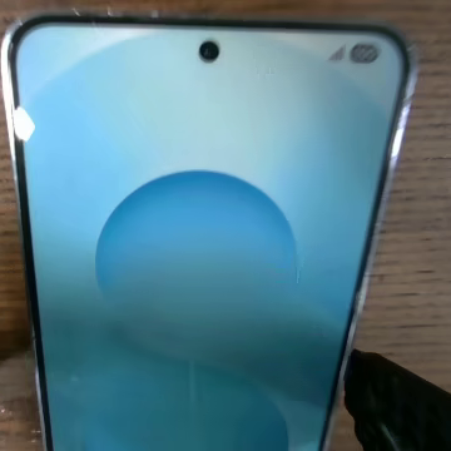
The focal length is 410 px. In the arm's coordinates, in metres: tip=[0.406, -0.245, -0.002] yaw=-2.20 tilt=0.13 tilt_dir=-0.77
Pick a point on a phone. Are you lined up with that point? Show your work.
Phone: at (206, 130)
Going straight down, the gripper lands at: (162, 370)
Gap right in the image: about 0.008 m
Gap up in the image: about 0.055 m
Image right, in the arm's axes = (cos(yaw), sin(yaw)) = (cos(-2.20), sin(-2.20)) = (-0.589, -0.808)
Image up, in the arm's axes = (-sin(yaw), cos(yaw)) = (0.808, -0.589)
Move = gap right * image right + gap up * image up = 0.008 * (-0.589, -0.808) + 0.055 * (0.808, -0.589) = (0.040, -0.039) m
New position = tip + move = (0.406, -0.245) + (0.040, -0.039) = (0.446, -0.284) m
Distance to move = sqrt(0.040^2 + (-0.039)^2) = 0.056 m
Lined up (within 0.02 m)? 0.056 >= 0.02, so no
